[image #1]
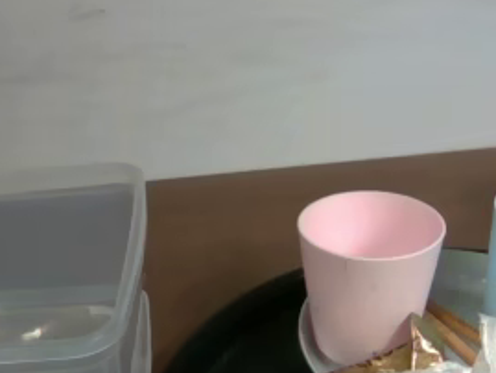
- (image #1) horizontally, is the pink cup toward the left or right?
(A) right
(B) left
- A
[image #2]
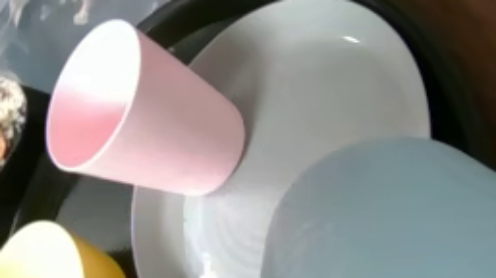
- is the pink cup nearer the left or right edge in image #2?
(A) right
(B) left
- B
